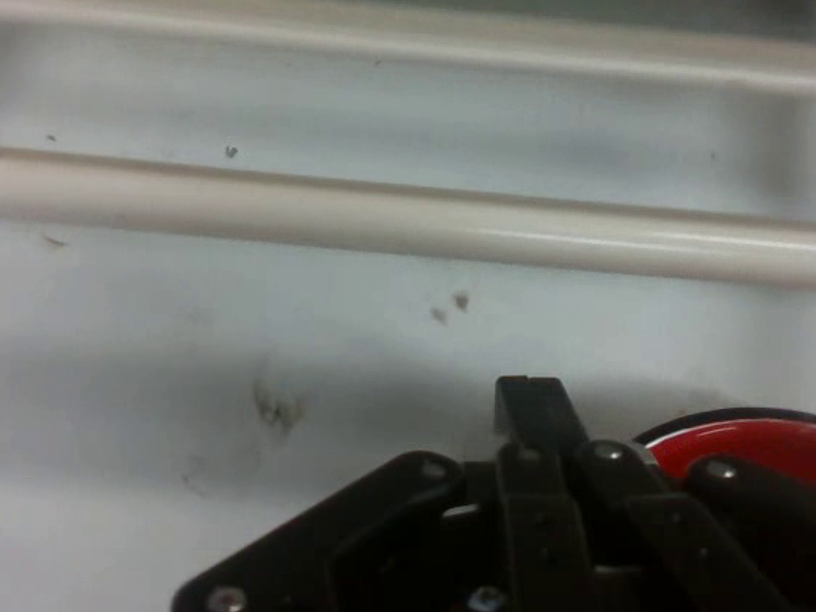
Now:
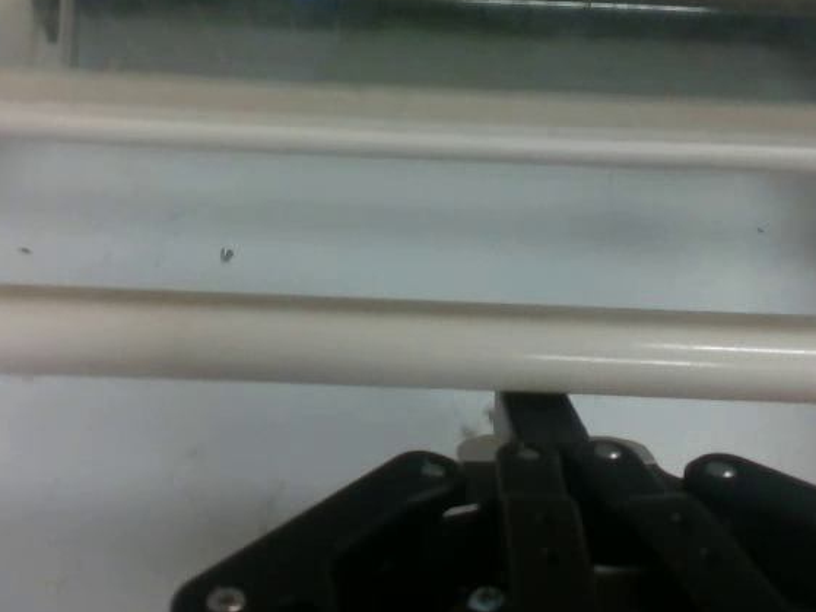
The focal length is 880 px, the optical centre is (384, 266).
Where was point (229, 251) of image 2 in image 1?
[234, 149]
